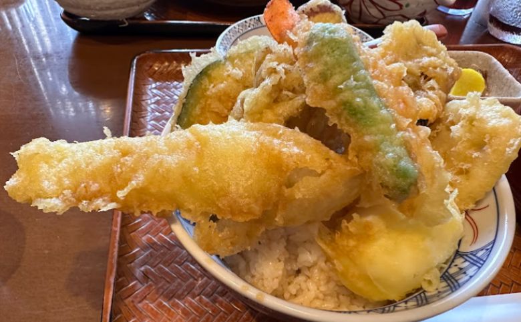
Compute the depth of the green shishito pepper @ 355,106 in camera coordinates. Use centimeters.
27.6 centimeters.

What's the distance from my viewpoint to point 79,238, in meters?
0.387 meters.

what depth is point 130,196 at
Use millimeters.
279 millimeters.

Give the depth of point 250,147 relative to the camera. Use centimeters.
28.2 centimeters.

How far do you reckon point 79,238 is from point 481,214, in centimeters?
24.6 centimeters.

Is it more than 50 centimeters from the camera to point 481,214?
No.

